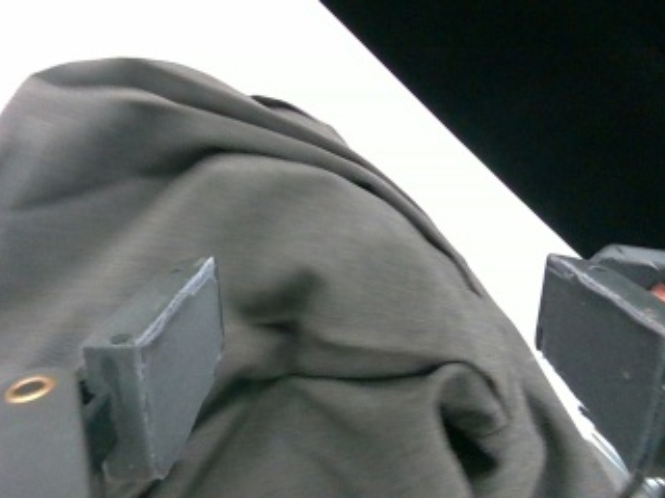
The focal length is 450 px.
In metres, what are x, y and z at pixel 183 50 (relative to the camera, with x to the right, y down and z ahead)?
(-0.123, -0.164, 0.375)

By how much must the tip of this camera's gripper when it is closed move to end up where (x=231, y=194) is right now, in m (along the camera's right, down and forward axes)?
(-0.046, -0.026, 0.037)

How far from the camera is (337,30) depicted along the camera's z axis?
49.9cm

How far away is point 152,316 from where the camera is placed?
2.84 inches

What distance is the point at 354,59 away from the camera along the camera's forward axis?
48.0cm

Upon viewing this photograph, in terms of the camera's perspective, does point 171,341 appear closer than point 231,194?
Yes

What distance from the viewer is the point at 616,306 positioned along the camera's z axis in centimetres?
7.5

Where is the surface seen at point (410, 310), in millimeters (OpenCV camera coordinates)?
(22, 17, 126)

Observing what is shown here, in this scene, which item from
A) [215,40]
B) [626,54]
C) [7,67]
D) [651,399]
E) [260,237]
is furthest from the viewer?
[626,54]

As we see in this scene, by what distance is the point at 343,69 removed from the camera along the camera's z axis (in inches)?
18.25

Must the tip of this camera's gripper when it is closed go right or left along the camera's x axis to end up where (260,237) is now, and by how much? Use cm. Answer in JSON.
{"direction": "left", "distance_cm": 3.6}

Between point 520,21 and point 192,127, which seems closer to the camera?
point 192,127

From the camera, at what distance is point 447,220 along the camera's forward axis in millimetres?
403

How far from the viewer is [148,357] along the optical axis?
0.222ft

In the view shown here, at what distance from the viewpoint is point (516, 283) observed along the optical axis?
0.393 meters

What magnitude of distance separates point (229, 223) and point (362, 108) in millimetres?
327

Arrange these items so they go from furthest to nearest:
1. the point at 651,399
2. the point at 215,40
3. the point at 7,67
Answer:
1. the point at 215,40
2. the point at 7,67
3. the point at 651,399

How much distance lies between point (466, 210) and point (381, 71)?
18.7 centimetres

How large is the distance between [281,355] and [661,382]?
0.104m

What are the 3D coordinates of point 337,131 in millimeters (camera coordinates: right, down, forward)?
(5, -105, 405)

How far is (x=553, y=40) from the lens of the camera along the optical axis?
0.696 m

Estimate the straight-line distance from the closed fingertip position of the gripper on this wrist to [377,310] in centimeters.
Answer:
1.7

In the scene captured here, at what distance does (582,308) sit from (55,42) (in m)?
0.373

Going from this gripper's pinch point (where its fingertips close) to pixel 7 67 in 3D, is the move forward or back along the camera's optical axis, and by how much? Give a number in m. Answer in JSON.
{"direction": "forward", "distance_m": 0.180}

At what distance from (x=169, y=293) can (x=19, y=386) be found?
0.024 metres

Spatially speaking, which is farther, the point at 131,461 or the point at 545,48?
the point at 545,48

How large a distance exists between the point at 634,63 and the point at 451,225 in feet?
1.684
